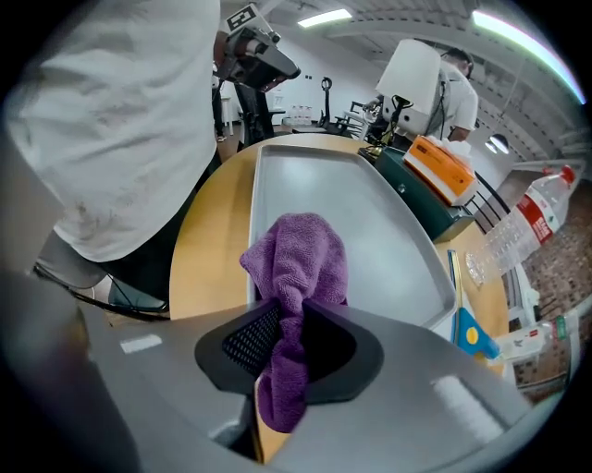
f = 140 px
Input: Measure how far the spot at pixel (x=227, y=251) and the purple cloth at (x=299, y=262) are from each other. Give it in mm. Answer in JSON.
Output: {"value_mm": 87}
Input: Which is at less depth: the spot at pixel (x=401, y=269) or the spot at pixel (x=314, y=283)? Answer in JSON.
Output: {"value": "spot at pixel (x=314, y=283)"}
